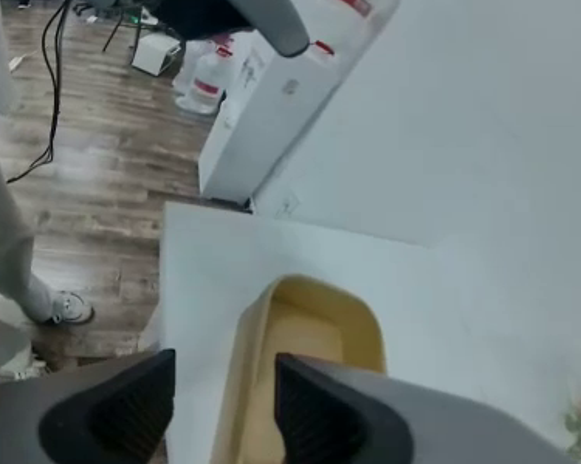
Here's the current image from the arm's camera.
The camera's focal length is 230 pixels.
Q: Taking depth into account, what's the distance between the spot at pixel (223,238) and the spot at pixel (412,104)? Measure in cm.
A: Around 70.5cm.
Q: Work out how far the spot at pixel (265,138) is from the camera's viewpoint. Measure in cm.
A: Around 99.9cm.
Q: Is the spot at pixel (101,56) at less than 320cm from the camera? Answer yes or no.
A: Yes.
